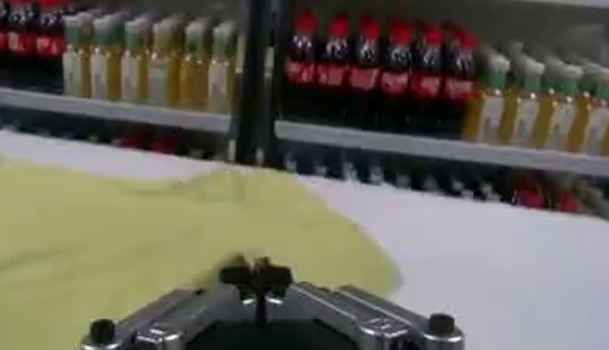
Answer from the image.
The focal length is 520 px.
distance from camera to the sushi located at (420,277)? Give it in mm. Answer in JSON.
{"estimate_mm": null}
The surface at (385,92) or the yellow-green fabric located at (237,226): which one is nearer the camera? Answer in JSON.
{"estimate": "yellow-green fabric located at (237,226)"}
Are the camera and the surface at (522,21) separated by more than 1000 mm? Answer in JSON.
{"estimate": true}
